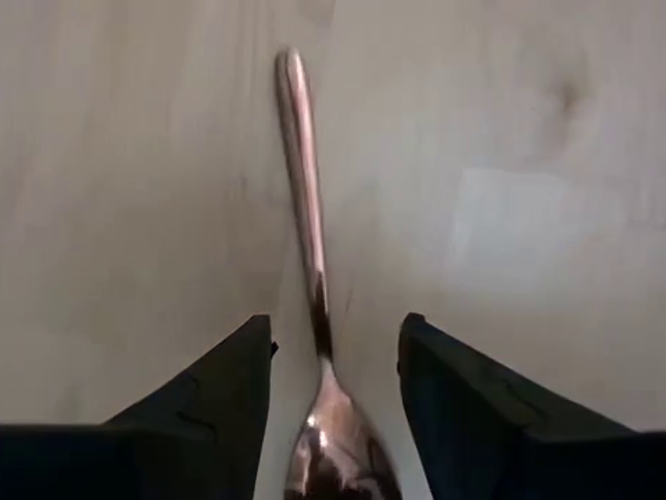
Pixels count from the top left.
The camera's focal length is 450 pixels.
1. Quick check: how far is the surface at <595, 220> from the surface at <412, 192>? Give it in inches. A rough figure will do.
2
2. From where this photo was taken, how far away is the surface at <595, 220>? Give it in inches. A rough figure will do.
5
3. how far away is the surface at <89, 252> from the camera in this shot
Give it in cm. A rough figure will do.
14
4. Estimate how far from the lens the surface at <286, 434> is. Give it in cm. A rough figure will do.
13
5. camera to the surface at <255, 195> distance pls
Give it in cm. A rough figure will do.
14
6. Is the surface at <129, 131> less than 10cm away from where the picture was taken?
no
